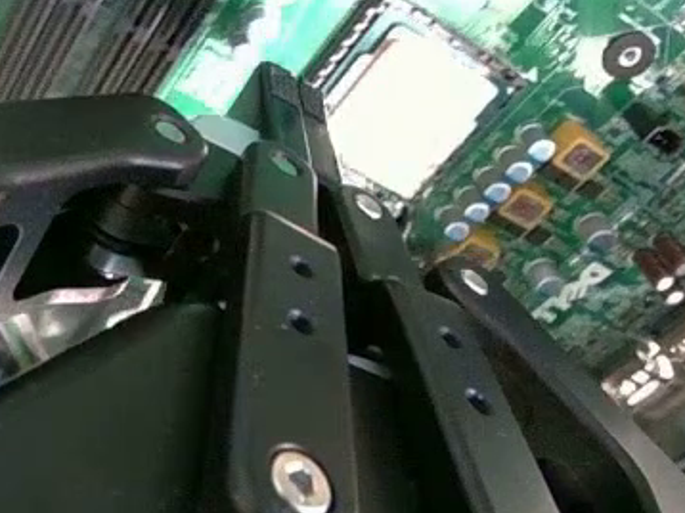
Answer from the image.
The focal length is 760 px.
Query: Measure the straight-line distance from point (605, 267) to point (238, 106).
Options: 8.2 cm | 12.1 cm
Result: 12.1 cm
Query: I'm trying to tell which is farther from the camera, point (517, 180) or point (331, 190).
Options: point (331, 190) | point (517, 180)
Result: point (517, 180)
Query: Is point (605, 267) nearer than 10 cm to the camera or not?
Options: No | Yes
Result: No
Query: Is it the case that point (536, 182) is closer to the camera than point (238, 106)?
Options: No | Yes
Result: No
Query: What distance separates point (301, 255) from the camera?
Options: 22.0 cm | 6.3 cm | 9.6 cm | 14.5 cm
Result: 9.6 cm
